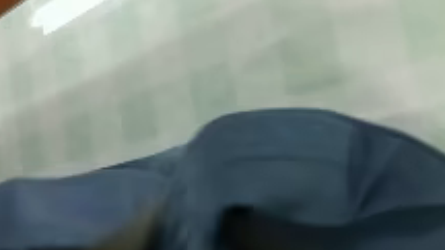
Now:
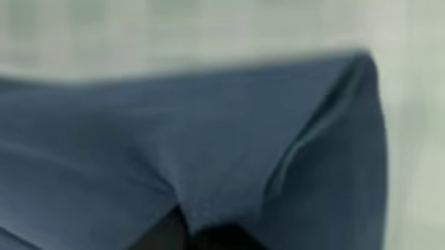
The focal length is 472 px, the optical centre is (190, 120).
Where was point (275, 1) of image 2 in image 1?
[322, 90]
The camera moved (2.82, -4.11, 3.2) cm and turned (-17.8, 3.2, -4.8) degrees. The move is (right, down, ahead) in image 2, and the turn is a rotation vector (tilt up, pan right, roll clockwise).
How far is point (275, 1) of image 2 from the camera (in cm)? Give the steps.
Match in image 1: (322, 90)
Lens distortion: small
Corrected for the turn = (322, 90) rotated by (17.8, -3.2, 4.8) degrees = (310, -52)
Shift in y = -52 − 1 = -53 px
Pixels from centre = -52 − 120 = -172 px
Depth = (focal length × move down − pixels from centre × move ahead) ÷ shift = (472 × (-4.11) − (-172) × 3.2) ÷ (-53) = (-1939.92 − (-550.4)) ÷ (-53) = -1389.52 ÷ (-53) = 26.2 cm
